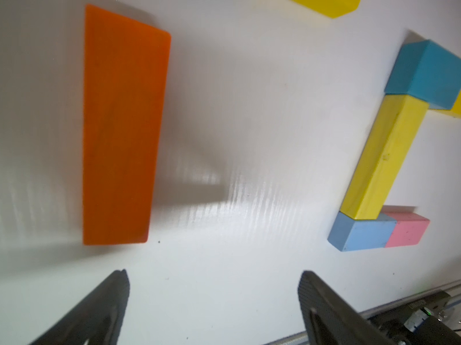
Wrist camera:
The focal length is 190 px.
tcp to the yellow bar near column 402, row 111 along the approach axis, how far
2.8 inches
How far in front of the tool tip does the light blue block near column 428, row 76 sit along the approach axis, ignoring sideways offset?
3.0 inches
Side offset from my fingertips to the magenta block near column 411, row 225?
right by 7.4 inches
Sideways adjustment for the orange block near column 127, row 48?
left by 1.3 inches
The gripper must shift which way to line up with the light blue block near column 428, row 76, left or right?
right
Which way is the yellow bar near column 402, row 111 from the gripper, left or right?
right
Ignoring left-right and up-down, how far ahead of the fingers along the tool axis is the magenta block near column 411, row 225?
3.2 inches
